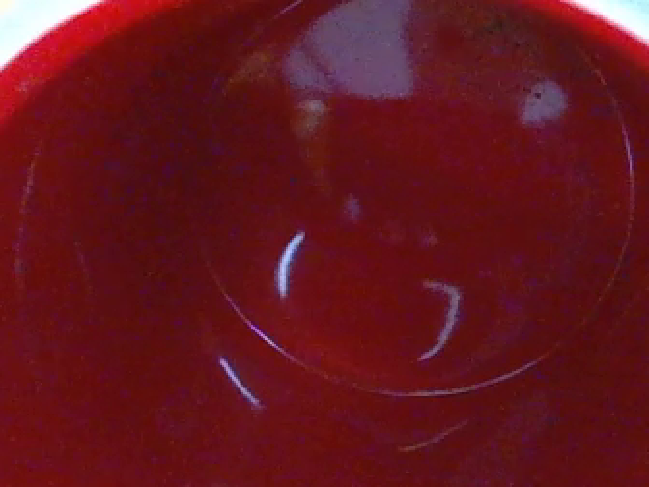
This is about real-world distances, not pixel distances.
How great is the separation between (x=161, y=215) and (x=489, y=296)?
5.6cm

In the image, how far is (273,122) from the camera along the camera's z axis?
12.4cm

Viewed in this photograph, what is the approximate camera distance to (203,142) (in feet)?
0.408

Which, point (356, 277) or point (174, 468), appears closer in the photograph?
point (174, 468)

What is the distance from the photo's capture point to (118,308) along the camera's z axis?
10.6cm

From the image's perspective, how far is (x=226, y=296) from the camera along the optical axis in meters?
0.132

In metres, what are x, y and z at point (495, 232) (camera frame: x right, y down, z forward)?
(0.028, -0.002, 0.125)

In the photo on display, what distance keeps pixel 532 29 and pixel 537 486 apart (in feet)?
0.217

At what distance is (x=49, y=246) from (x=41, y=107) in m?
0.022

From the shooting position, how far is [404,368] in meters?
0.134

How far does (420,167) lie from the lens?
0.123 meters

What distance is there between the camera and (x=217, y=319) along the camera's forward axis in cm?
12.8

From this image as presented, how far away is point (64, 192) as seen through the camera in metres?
0.090

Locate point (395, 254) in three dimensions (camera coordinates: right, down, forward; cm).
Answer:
(1.2, 0.2, 12.9)

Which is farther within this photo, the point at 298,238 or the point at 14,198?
the point at 298,238

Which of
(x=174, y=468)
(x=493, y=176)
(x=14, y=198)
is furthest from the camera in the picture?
(x=493, y=176)

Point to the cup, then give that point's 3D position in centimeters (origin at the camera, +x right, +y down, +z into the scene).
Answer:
(391, 302), at (1.2, 1.0, 13.1)

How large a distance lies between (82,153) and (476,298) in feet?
0.230
